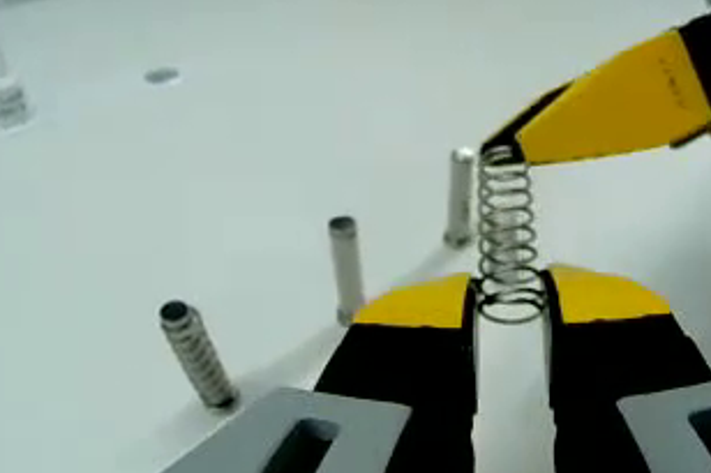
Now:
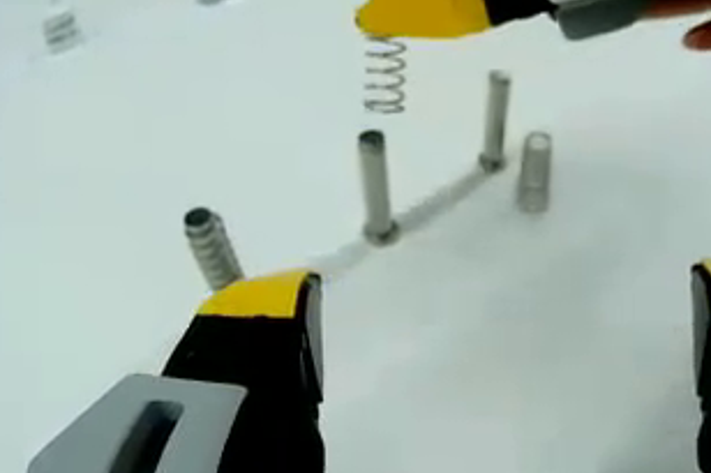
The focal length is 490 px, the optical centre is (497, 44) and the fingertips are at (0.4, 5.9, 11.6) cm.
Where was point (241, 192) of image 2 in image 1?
[206, 281]
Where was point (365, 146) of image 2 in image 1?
[336, 232]
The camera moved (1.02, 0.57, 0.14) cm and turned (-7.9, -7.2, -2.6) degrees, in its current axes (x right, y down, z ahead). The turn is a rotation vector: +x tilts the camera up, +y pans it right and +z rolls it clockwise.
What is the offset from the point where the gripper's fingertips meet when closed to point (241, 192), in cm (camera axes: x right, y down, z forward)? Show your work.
In image 1: (206, 281)
Lens distortion: too large to triangulate
Depth by eye ≈ 22.6 cm
Right of the camera ≈ -13.6 cm
Down from the camera ≈ 7.9 cm
Offset = (right, down, depth) − fingertips = (-13.6, 7.9, 22.6) − (0.4, 5.9, 11.6) = (-14.0, 2.0, 11.0) cm
Would the fingertips close on that exact spot? no
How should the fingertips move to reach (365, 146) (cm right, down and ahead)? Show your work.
In image 1: (336, 232)
Lens distortion: too large to triangulate
Depth by eye ≈ 18.9 cm
Right of the camera ≈ -5.3 cm
Down from the camera ≈ 4.1 cm
Offset = (right, down, depth) − fingertips = (-5.3, 4.1, 18.9) − (0.4, 5.9, 11.6) = (-5.7, -1.8, 7.3) cm
Would the fingertips close on that exact spot? no
